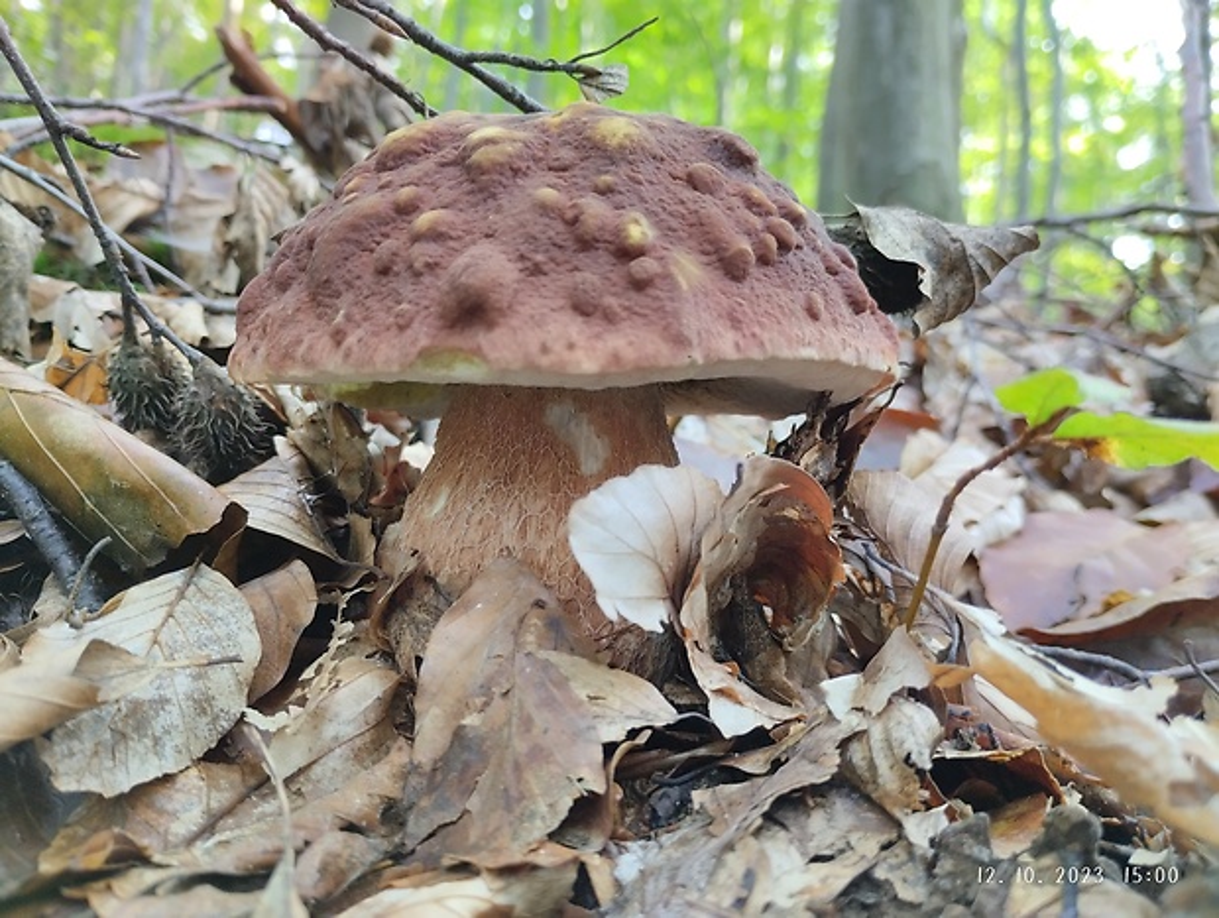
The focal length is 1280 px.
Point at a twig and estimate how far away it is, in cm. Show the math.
Location: (956, 494)
Opposite edges: (903, 624), (1066, 407)
Apparent span = √((1066 − 903)² + (624 − 407)²) = 271 px
Real span ≈ 4.2 cm
Depth = focal length × real span / apparent span = 1280 × 4.2 / 271 = 19.8 cm
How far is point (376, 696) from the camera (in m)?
0.224
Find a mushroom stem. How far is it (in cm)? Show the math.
Location: (531, 496)
Opposite edges: (539, 390), (575, 630)
Apparent span = √((575 − 539)² + (630 − 390)²) = 243 px
Real span ≈ 4.7 cm
Depth = focal length × real span / apparent span = 1280 × 4.7 / 243 = 24.8 cm
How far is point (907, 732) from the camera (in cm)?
20.5
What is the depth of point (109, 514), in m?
0.244
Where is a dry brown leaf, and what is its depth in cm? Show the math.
Location: (244, 799)
Opposite edges: (44, 873), (394, 732)
Apparent span = √((394 − 44)² + (873 − 732)²) = 377 px
Real span ≈ 5.9 cm
Depth = focal length × real span / apparent span = 1280 × 5.9 / 377 = 20.0 cm
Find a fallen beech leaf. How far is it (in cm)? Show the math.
Location: (500, 724)
Opposite edges: (488, 865), (508, 559)
Apparent span = √((508 − 488)² + (865 − 559)²) = 307 px
Real span ≈ 4.8 cm
Depth = focal length × real span / apparent span = 1280 × 4.8 / 307 = 20.0 cm
